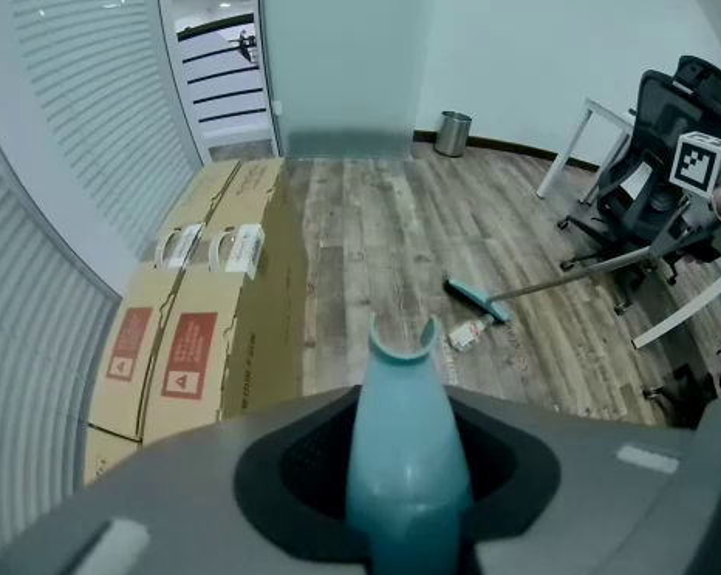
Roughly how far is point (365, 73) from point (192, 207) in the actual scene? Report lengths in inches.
49.5 inches
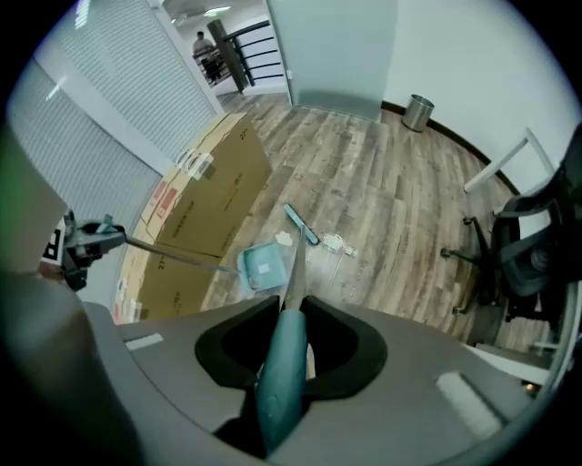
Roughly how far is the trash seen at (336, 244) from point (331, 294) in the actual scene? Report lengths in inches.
10.3 inches
